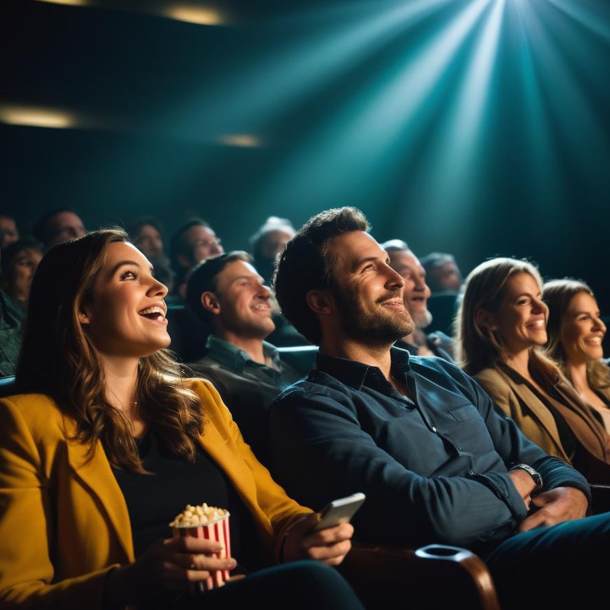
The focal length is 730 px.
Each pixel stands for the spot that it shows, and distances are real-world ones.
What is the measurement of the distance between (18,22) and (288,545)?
439cm

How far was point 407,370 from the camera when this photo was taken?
5.35ft

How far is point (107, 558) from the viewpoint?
111 cm

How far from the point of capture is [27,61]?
4809 millimetres

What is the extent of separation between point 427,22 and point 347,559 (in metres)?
4.77

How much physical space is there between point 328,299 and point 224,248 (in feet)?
13.8

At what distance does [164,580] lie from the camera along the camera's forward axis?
0.96 meters

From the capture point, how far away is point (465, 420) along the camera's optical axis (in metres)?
1.58

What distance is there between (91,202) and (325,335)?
13.4ft

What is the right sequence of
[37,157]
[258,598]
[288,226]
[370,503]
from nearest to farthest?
[258,598] < [370,503] < [288,226] < [37,157]

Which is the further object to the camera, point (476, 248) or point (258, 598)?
point (476, 248)

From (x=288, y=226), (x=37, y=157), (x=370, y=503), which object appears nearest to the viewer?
(x=370, y=503)

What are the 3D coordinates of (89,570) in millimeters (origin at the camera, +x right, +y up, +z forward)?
(-325, -399, 1102)

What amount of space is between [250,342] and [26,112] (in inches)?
132

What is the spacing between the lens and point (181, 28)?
5041 mm

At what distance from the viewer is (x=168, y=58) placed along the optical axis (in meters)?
5.13

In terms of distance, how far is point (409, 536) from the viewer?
1289 millimetres

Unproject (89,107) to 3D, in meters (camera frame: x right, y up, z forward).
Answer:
(-1.53, 1.40, 5.16)

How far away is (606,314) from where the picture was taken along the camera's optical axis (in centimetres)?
515

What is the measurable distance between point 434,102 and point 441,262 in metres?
1.85

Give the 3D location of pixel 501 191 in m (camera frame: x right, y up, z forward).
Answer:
(1.49, 0.86, 5.53)

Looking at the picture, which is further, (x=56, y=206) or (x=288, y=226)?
(x=56, y=206)
